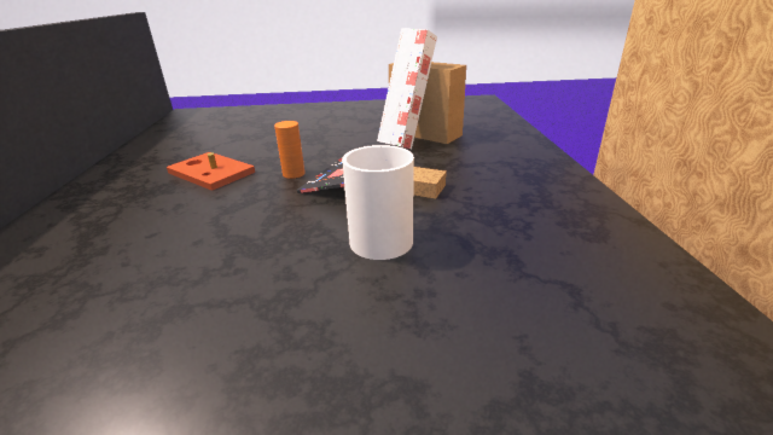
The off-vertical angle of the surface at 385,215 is 0 degrees.
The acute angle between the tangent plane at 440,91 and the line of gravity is 0 degrees.
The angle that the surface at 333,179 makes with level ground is 16 degrees.
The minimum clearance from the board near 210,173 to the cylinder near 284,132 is 43 mm.
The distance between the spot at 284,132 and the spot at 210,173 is 126 mm.
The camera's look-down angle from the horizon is 30 degrees.
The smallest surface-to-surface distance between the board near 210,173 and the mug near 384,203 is 227 mm.
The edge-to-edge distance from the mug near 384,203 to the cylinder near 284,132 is 164 mm.
